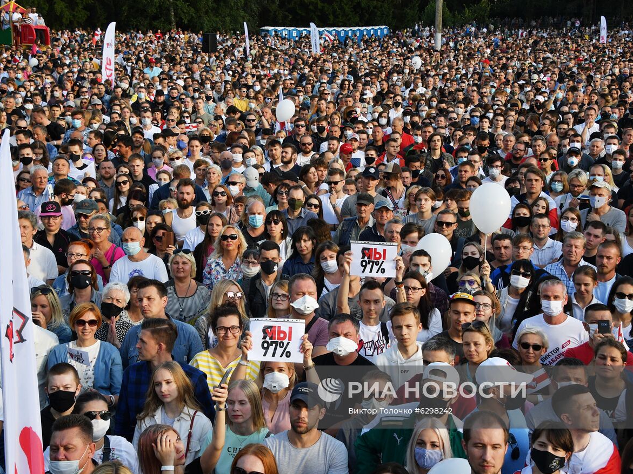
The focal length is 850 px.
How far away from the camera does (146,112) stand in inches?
588

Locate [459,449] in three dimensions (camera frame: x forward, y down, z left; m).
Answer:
(4.84, 1.22, -0.82)

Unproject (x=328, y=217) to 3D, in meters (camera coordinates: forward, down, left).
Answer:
(10.36, -0.24, -0.15)

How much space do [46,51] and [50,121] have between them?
14679mm

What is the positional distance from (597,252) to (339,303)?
2336 mm

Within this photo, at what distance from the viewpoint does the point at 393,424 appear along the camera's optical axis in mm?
5055

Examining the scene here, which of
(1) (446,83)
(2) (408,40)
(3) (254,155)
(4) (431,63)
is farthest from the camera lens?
(2) (408,40)

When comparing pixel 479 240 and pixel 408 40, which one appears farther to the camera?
pixel 408 40

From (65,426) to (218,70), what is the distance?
21274mm

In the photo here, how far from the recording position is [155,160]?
1215 centimetres

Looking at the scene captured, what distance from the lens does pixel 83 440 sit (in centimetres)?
466

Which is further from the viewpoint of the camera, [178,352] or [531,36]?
[531,36]

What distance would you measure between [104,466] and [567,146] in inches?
415

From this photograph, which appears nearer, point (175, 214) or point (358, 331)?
point (358, 331)

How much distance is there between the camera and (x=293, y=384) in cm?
571

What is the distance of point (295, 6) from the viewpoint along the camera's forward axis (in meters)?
60.6

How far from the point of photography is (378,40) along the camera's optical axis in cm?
4091

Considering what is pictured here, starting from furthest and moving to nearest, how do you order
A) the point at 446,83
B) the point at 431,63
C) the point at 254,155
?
the point at 431,63 → the point at 446,83 → the point at 254,155

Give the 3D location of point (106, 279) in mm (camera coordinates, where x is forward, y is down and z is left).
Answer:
(8244, 419, 2045)

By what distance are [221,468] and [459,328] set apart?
2.22 meters

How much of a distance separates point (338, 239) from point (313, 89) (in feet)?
43.8

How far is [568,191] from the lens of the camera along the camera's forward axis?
1038 cm

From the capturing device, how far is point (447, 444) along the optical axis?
4.79 meters
